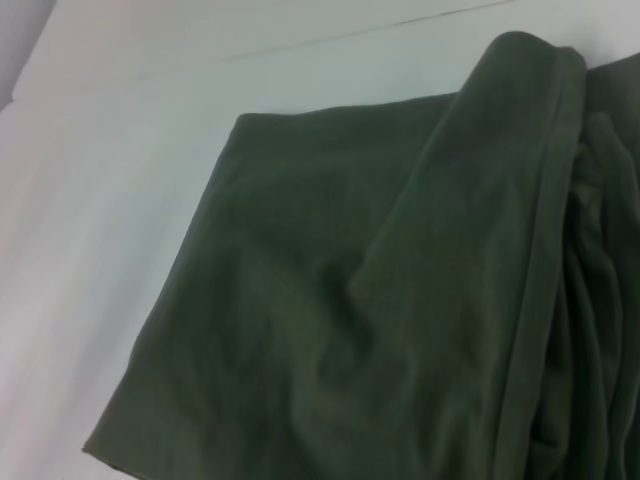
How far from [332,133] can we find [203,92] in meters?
0.157

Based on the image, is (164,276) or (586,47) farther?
(164,276)

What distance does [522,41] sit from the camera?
0.312 meters

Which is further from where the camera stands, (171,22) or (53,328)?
(171,22)

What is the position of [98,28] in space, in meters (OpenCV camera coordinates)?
(-0.247, -0.232, 0.664)

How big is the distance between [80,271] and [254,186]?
183 mm

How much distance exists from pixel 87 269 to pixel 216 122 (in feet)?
0.498

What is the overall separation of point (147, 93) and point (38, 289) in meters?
0.190

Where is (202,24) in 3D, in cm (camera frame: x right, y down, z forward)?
(-10.8, -19.0, 53.3)

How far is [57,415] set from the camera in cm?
41.5

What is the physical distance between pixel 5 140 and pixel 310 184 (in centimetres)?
48.3

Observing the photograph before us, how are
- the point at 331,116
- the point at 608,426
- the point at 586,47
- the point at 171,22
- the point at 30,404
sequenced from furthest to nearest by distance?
the point at 171,22 > the point at 30,404 > the point at 331,116 > the point at 586,47 > the point at 608,426

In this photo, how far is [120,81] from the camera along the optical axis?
57.9 cm

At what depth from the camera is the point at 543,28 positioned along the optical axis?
1.048ft

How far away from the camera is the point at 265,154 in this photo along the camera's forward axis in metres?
0.399

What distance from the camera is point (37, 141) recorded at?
24.77 inches

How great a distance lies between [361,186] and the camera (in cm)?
33.5

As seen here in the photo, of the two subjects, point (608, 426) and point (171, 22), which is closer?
point (608, 426)

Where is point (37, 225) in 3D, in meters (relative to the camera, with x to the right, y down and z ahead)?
(-0.260, -0.015, 0.551)

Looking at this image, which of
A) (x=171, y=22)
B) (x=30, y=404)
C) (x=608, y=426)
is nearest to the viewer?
(x=608, y=426)

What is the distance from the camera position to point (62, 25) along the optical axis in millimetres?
730

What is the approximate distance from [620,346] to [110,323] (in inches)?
12.75

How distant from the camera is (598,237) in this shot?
25.3 centimetres
